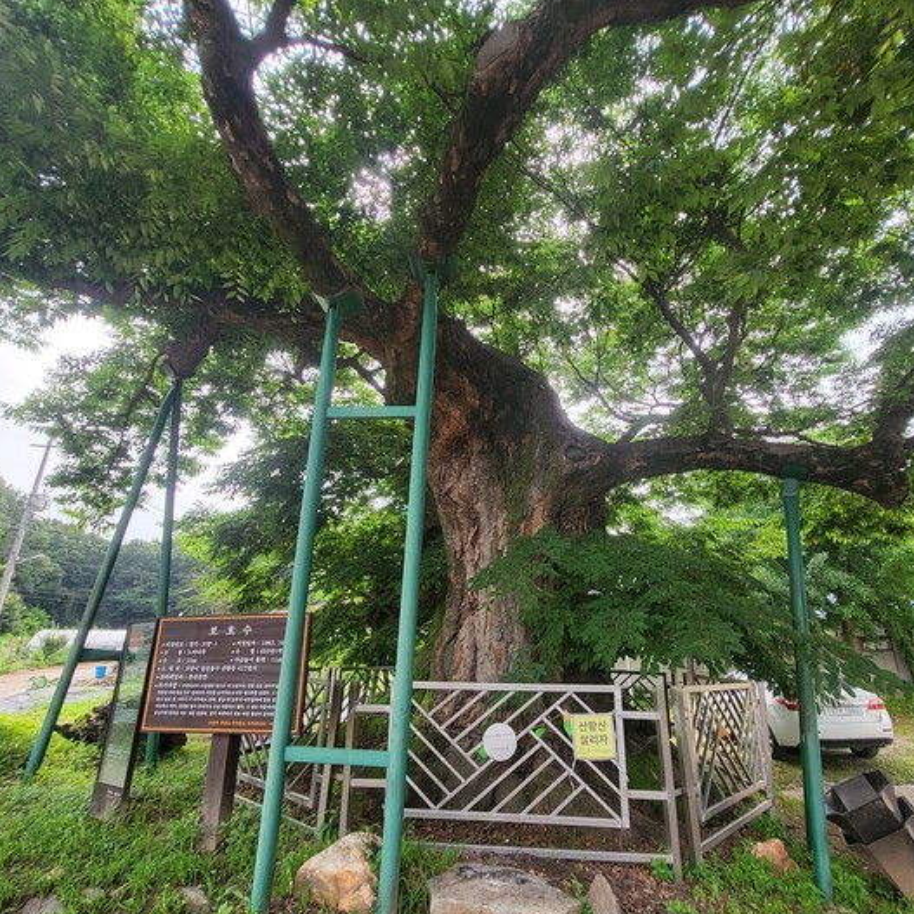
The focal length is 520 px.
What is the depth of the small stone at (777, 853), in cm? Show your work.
Endpoints: (755, 843), (796, 868)
Actual size ≈ 35.8 cm
Apparent size = sqrt((796 - 755)^2 + (868 - 843)^2) = 48 px
Depth = focal length * actual size / apparent size = 520 * 35.8 / 48 = 387.8 cm
